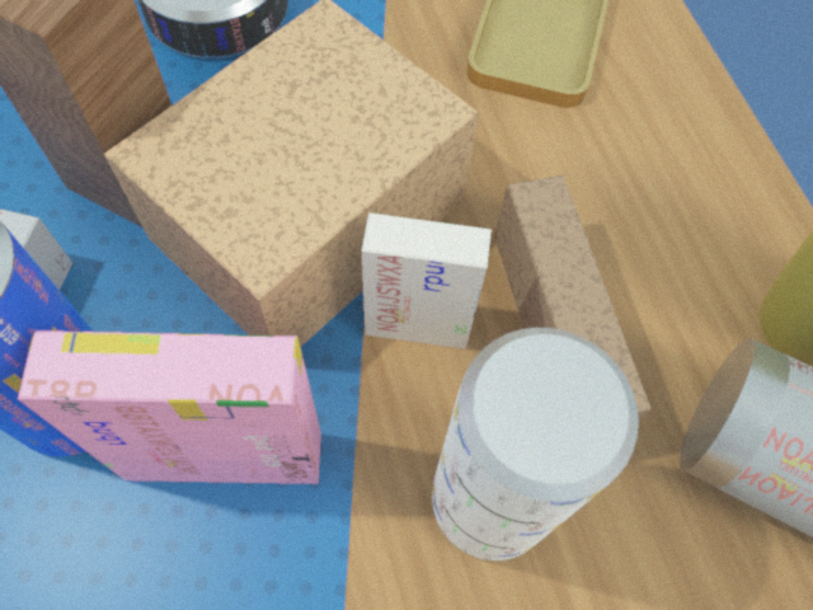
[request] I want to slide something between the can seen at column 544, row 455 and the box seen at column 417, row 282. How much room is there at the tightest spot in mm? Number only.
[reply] 46
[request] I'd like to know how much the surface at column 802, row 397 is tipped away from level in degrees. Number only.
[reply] 6
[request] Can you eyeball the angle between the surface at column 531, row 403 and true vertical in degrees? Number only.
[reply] 90
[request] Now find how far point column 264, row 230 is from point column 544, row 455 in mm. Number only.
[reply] 155
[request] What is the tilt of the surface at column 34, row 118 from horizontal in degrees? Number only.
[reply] 90
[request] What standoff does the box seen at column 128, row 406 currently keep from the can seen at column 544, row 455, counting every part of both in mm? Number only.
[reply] 51
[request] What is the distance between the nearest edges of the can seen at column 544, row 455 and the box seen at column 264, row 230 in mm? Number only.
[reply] 87
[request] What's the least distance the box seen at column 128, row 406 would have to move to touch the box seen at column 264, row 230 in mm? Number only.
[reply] 33
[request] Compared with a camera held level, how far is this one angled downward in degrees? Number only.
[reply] 65
